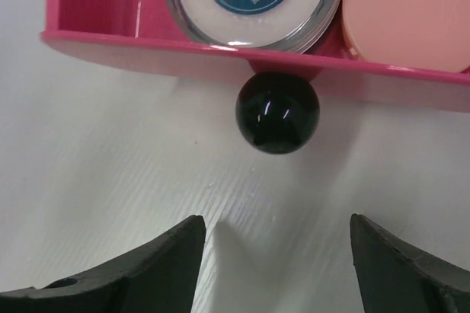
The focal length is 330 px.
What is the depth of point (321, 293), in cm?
15.6
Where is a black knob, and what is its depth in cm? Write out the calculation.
Position in the image: (276, 106)
Opposite edges: (236, 107), (318, 119)
Span in the image = √((318 − 236)² + (119 − 107)²) = 83 px
True span ≈ 2.9 cm
Distance = focal length × true span ÷ span in the image = 330 × 2.9 ÷ 83 = 11.5 cm
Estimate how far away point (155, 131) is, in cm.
17.7
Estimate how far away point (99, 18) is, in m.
0.129
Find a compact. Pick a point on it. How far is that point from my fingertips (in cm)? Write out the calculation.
Where the fingertips would meet: at (275, 221), depth ≈ 15.0 cm
Compact: at (265, 24), depth ≈ 11.1 cm
Forward = object depth − fingertip depth = 11.1 − 15.0 = -3.9 cm
Right of the fingertips ≈ -0.3 cm
Down from the fingertips ≈ -7.0 cm
Straight-line distance = √(forward² + right² + down²) = √((-3.9)² + (-0.3)² + (-7.0)²) = 8.0 cm
